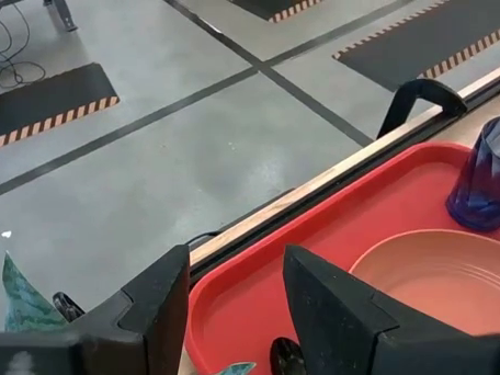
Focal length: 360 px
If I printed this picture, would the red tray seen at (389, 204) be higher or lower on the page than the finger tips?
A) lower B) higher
B) higher
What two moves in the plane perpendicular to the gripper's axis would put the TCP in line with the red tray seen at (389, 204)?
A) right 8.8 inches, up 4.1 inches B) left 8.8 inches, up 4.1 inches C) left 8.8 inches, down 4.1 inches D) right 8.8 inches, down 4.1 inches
D) right 8.8 inches, down 4.1 inches
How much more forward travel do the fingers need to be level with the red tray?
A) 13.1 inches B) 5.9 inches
A) 13.1 inches
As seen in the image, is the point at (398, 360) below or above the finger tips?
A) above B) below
B) below
